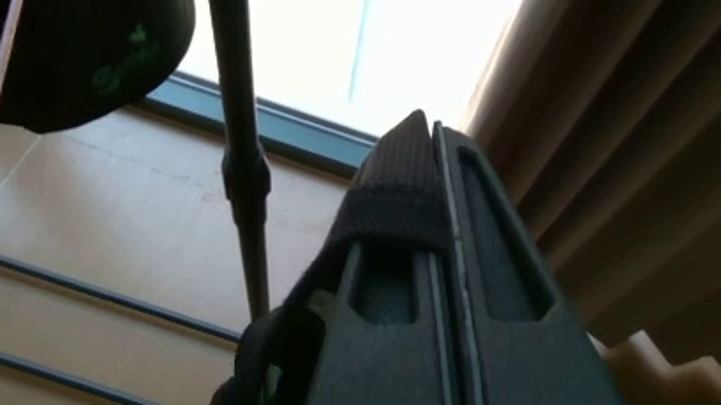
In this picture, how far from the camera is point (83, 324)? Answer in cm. about 111.1 centimetres
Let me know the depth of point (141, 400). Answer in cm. about 105.7 centimetres
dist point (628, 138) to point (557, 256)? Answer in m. about 0.326 metres
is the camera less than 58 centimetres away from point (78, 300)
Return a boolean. false
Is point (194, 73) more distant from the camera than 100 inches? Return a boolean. false
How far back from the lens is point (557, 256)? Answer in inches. about 41.6 inches
